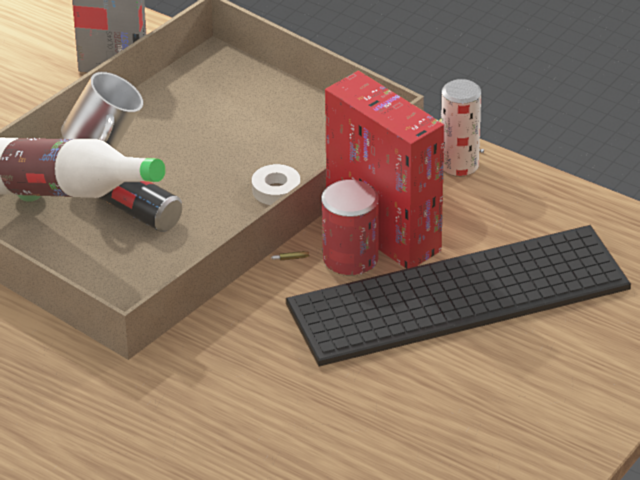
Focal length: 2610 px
Compute the depth of point x=94, y=274 in camera coordinates. Report lengths in meters. Roughly 3.46 m.
Let me know the depth of point x=620, y=433. Report lengths in meters. It's about 3.22 m away.
Please tell me the depth of the can located at x=350, y=227 as seen from the camera. Report lengths in meters. Around 3.40 m.
What's the distance from my viewpoint to the box located at x=389, y=163? Report lengths in meters. About 3.38 m.
depth from camera for point x=353, y=157
Report lengths in meters. 3.44 m, roughly.
Has point x=411, y=222 got more than 7 m of space between it and the camera? No.
Could you estimate how far the mug located at x=103, y=110 is from the camera? Report lengths in meters. The mug located at x=103, y=110 sits about 3.51 m away.
